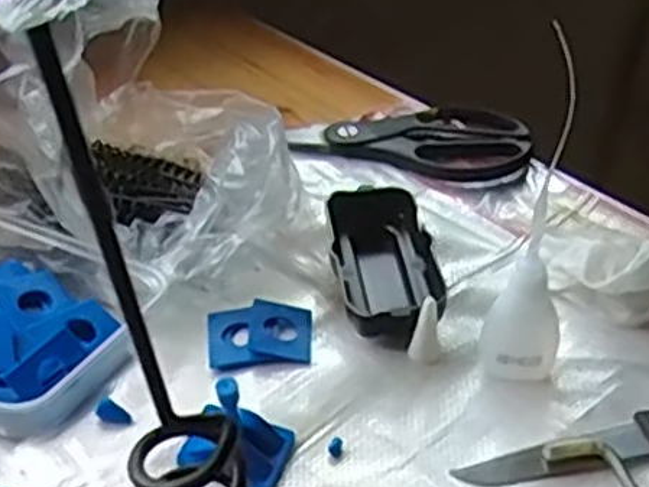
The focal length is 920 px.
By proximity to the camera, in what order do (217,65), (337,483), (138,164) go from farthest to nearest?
1. (217,65)
2. (138,164)
3. (337,483)

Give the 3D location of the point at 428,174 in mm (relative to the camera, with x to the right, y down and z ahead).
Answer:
(67, -45, 593)

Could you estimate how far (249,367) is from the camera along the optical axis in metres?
0.447

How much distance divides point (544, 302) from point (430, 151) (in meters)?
0.207

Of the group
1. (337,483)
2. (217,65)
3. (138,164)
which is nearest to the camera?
(337,483)

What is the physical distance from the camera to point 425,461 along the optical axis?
406mm

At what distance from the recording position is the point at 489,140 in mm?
614

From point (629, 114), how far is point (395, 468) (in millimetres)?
1546

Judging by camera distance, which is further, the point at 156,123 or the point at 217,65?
the point at 217,65

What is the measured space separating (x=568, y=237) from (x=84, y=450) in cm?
27.4

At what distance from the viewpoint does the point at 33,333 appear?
44.0cm

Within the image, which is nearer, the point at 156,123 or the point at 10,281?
the point at 10,281

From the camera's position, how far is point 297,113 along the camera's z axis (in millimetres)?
668

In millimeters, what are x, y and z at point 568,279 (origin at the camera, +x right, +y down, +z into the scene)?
(128, 19, 486)

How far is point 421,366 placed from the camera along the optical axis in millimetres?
453

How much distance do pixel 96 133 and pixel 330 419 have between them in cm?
28.1

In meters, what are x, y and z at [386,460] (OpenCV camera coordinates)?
(0.027, 0.095, 0.407)

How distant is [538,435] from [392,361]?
78 millimetres

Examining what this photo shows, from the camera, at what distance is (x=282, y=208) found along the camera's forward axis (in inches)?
19.40

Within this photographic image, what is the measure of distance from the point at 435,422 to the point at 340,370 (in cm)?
5.3

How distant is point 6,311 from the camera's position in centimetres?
45.2

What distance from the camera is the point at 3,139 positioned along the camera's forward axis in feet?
1.805

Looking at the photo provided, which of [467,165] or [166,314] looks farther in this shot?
[467,165]
